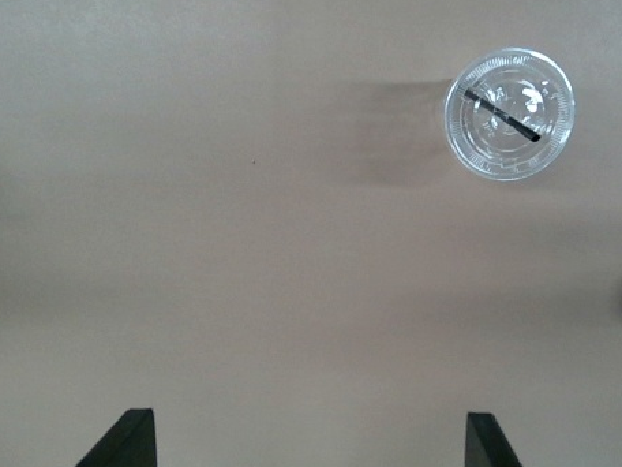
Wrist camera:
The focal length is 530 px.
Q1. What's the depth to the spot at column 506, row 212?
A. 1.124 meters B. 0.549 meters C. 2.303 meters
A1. B

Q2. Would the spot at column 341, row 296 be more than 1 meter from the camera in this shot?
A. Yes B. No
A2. B

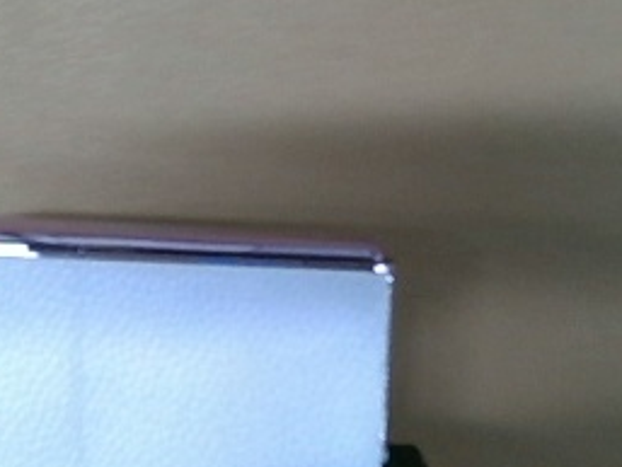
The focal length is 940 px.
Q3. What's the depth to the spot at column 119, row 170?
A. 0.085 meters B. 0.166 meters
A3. B

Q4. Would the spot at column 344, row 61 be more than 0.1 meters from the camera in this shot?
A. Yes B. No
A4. A

